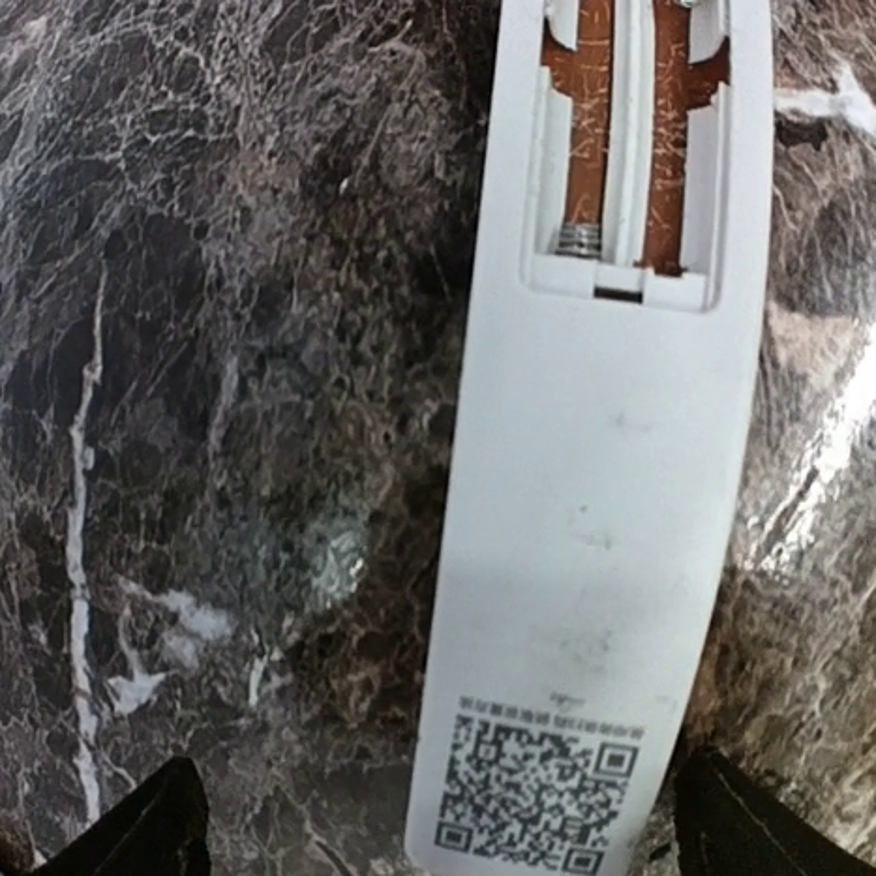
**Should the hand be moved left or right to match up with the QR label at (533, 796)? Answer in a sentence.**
That's right.

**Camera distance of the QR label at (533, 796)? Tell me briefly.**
Roughly 3 inches from the viewpoint.

